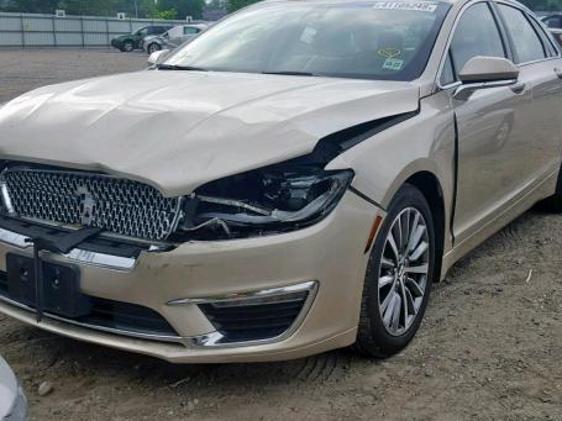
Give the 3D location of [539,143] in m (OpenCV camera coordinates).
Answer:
(1.70, -0.44, 5.00)

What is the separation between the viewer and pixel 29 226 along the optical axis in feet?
10.2

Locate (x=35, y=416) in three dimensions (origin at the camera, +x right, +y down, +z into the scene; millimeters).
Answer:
(-919, 771, 2881)

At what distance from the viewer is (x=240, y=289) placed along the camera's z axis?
2.75 metres

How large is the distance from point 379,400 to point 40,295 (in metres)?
1.39

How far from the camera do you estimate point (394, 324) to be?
337 cm

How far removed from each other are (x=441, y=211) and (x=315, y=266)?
109 centimetres

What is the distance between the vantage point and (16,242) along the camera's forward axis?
3038mm

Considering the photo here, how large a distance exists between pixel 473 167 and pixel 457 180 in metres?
0.24

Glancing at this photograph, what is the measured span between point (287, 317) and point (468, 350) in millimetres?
1062

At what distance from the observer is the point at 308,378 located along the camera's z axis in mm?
3186

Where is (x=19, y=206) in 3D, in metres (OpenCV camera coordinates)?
(-1.09, -0.02, 3.17)

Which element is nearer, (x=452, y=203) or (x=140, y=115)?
(x=140, y=115)

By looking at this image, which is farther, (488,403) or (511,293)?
(511,293)

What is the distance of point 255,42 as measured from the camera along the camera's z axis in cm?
433

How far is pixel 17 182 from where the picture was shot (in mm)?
3156

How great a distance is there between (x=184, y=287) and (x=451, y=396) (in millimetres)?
1165

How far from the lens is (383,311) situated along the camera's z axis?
10.7 feet

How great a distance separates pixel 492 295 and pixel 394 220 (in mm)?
1241

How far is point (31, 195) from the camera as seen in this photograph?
3.12m

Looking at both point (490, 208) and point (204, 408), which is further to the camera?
point (490, 208)

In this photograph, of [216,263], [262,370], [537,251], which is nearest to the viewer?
[216,263]

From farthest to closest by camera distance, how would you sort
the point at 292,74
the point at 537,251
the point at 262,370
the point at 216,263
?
the point at 537,251 → the point at 292,74 → the point at 262,370 → the point at 216,263
